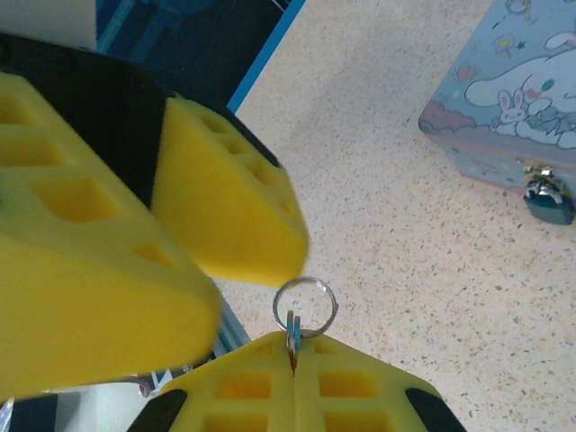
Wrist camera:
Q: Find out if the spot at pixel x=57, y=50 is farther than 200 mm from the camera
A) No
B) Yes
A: A
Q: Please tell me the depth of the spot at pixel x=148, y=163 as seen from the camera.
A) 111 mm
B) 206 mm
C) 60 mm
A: A
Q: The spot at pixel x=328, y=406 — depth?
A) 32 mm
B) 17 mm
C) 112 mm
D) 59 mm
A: D
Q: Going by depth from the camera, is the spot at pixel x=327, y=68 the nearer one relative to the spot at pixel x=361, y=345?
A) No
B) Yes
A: A
